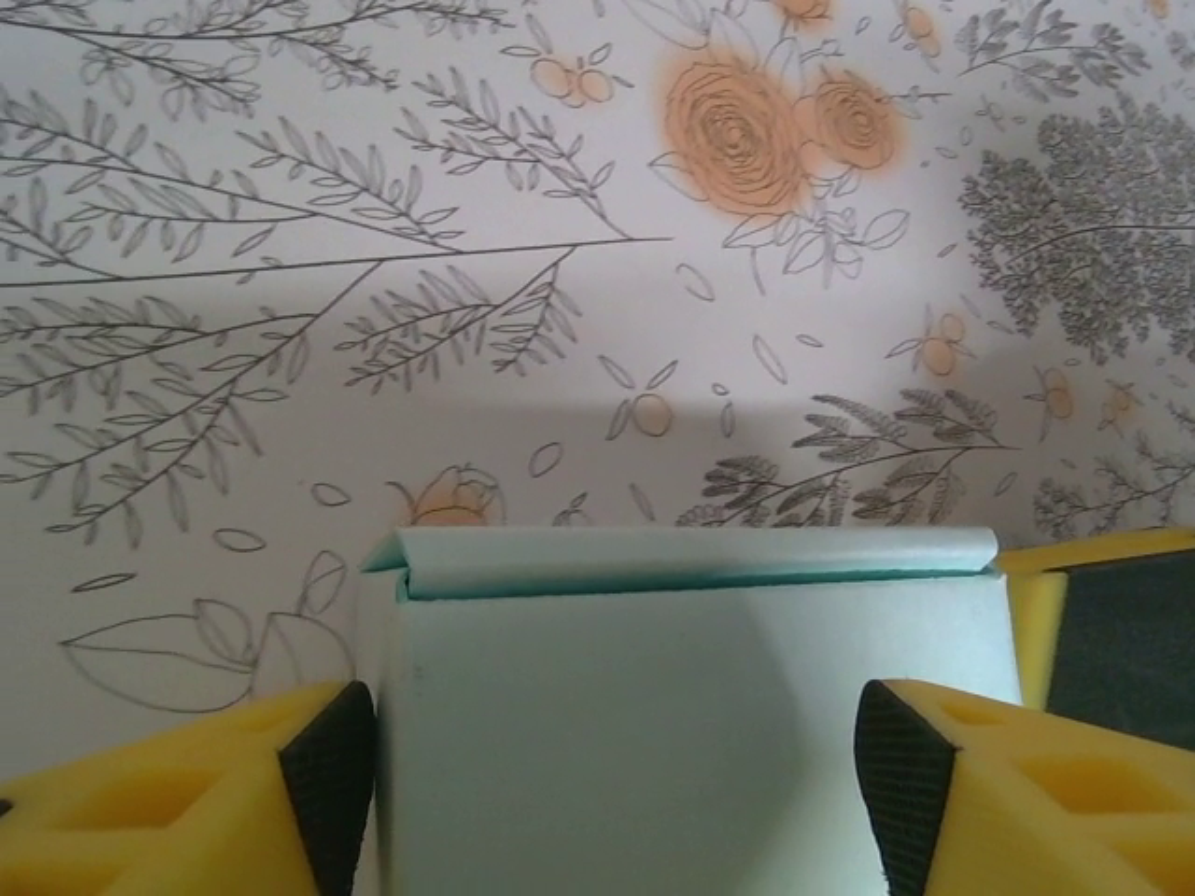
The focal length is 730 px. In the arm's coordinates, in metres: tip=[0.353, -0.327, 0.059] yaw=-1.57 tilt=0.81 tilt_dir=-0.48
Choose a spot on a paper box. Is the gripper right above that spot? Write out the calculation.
Paper box: at (617, 708)
Spot straight below the gripper: (617, 715)
Error right in the picture ≈ -0.002 m
Error up in the picture ≈ 0.001 m
Picture right, in the arm's axes = (cos(yaw), sin(yaw)) = (cos(-1.57), sin(-1.57)) = (0.001, -1.000)
Picture up, in the arm's axes = (-sin(yaw), cos(yaw)) = (1.000, 0.001)
Move = error right × picture right + error up × picture up = -0.002 × (0.001, -1.000) + 0.001 × (1.000, 0.001) = (0.001, 0.002) m
New position = tip + move = (0.353, -0.327) + (0.001, 0.002) = (0.354, -0.325) m
Distance to move = √(0.001² + 0.002²) = 0.002 m
Lined up (within 0.02 m)? 0.002 < 0.02, so yes
